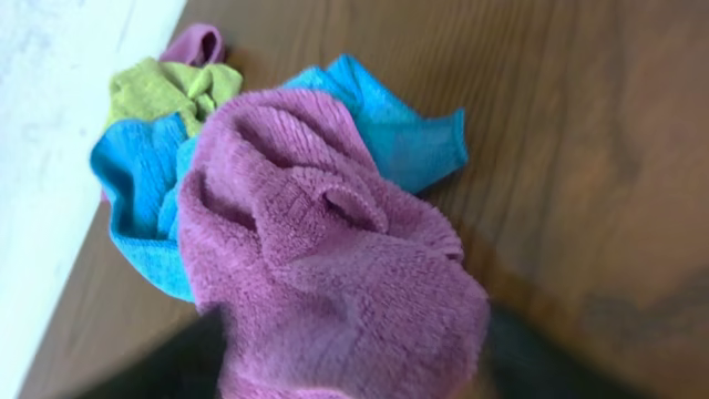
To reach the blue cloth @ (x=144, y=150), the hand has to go left.
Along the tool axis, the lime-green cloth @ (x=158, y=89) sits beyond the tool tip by 23.8 centimeters.
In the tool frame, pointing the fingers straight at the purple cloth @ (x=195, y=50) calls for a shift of 14.3 centimeters to the left and 5.8 centimeters up.
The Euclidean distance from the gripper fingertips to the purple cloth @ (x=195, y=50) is 31.8 centimeters.
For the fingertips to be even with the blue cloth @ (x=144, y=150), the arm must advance 17.9 centimeters.
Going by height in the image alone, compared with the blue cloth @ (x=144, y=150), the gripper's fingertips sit lower.
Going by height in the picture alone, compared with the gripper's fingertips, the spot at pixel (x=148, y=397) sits lower.
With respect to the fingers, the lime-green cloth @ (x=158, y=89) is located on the left.
